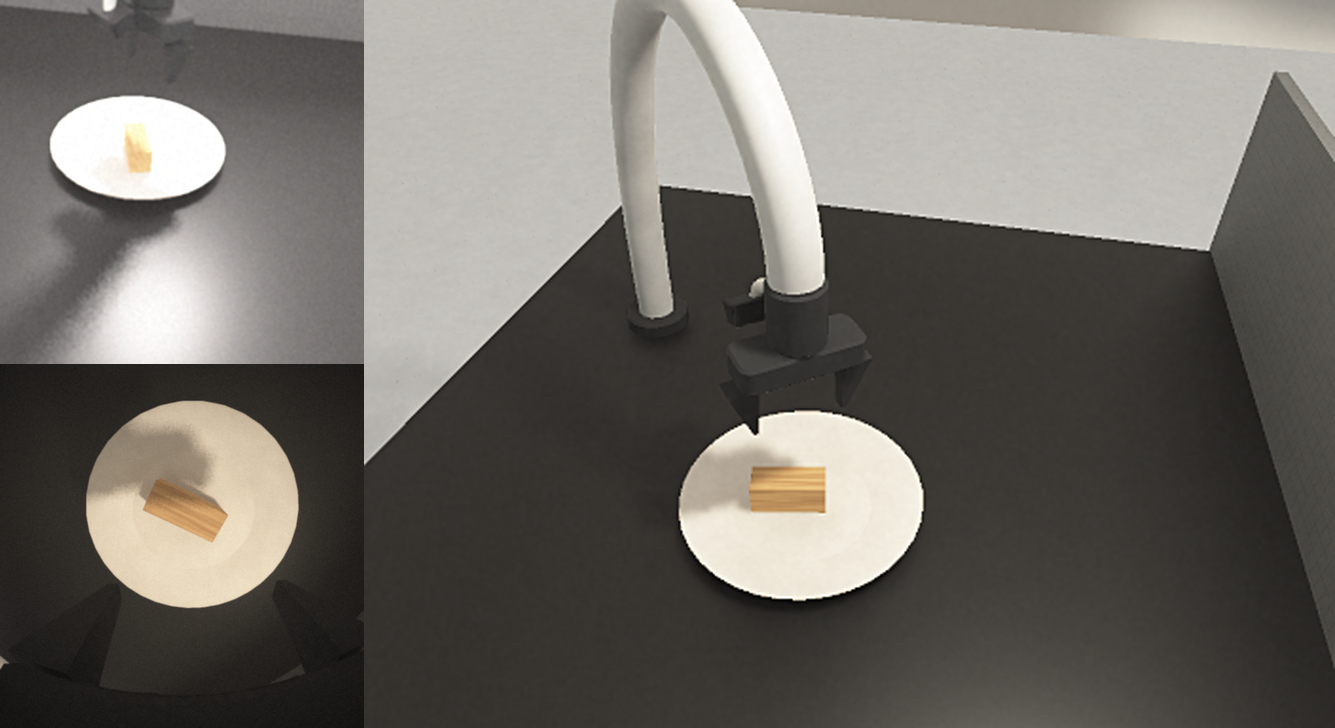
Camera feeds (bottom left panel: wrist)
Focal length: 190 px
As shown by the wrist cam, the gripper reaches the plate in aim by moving up.
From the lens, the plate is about 205 millimetres away.
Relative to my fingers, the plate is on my right.
